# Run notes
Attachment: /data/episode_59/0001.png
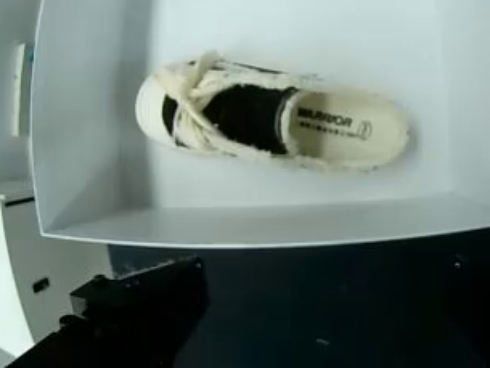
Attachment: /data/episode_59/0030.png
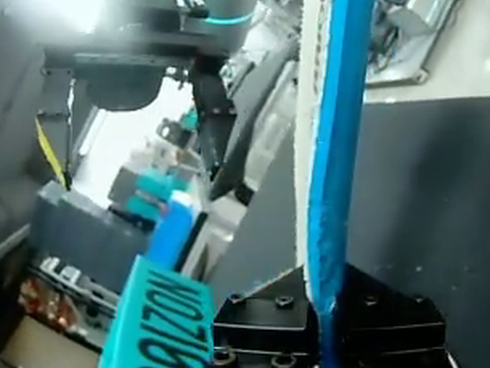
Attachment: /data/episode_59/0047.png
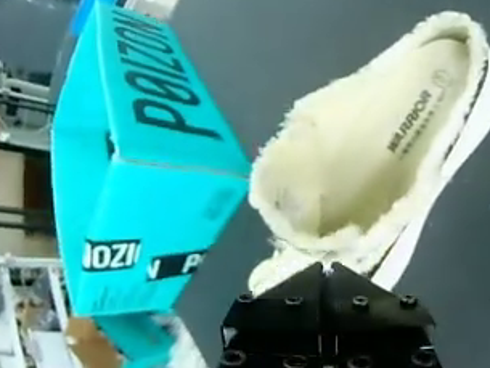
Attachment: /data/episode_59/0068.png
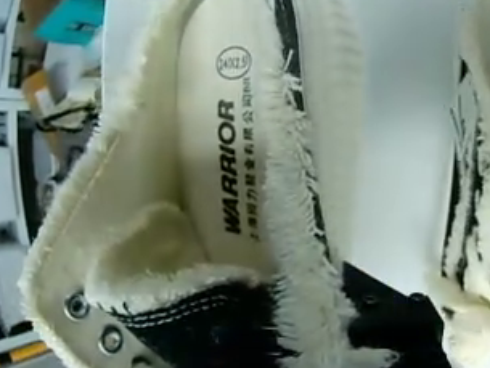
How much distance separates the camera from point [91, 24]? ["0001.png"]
The camera sees point [91, 24] at a depth of 0.309 m.
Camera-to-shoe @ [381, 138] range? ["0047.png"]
The depth of the shoe @ [381, 138] is 0.220 m.
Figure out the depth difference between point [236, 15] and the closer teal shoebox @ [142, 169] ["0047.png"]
Seen from the camera, point [236, 15] lies further off than the teal shoebox @ [142, 169] by about 0.143 m.
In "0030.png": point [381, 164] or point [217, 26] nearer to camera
Comparing point [381, 164] and point [217, 26], the smaller distance from the camera belongs to point [381, 164].
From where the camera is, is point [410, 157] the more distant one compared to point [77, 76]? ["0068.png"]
No
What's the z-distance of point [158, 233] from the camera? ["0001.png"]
The distance from the camera to point [158, 233] is 0.260 m.
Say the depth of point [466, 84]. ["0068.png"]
The z-distance from the camera to point [466, 84] is 0.132 m.
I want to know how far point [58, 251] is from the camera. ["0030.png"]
The camera sees point [58, 251] at a depth of 1.657 m.
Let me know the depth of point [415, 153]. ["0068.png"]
From the lens, point [415, 153] is about 0.207 m away.
